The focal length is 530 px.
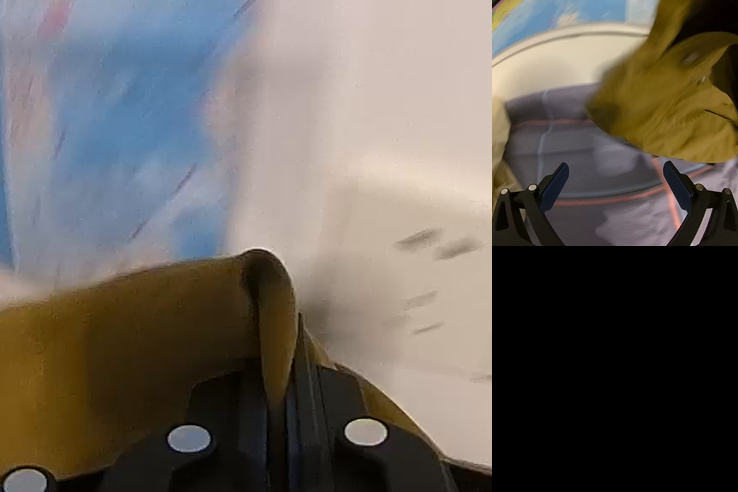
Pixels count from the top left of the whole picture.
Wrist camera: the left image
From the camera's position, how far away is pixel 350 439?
3.10 inches

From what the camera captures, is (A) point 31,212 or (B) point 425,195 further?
(A) point 31,212

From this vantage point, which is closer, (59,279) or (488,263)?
(488,263)

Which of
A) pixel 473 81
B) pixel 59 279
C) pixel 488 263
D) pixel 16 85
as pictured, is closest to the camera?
pixel 473 81

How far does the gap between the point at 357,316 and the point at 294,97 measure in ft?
0.376

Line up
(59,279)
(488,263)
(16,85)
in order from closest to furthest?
(488,263)
(16,85)
(59,279)

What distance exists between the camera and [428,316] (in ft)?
0.820

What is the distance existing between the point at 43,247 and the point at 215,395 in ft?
0.823

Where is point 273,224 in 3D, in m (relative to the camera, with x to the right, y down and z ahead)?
(0.013, -0.010, 0.254)

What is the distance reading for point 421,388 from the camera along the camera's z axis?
10.72 inches

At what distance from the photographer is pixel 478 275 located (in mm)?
231

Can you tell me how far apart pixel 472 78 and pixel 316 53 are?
67 mm

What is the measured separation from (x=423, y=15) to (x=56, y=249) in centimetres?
24.4

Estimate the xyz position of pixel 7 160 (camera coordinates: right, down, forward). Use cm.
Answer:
(-14.5, -4.8, 29.3)

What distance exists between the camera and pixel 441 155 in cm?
21.2

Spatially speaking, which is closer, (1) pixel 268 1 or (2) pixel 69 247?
(1) pixel 268 1

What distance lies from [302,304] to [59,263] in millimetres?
153

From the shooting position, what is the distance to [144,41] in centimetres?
23.0

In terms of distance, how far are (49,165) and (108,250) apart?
2.33 inches

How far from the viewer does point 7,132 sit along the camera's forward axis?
0.927 feet

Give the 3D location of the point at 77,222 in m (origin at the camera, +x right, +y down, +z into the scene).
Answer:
(-0.098, -0.012, 0.295)

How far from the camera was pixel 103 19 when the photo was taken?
0.231 metres

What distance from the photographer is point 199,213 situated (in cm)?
26.5
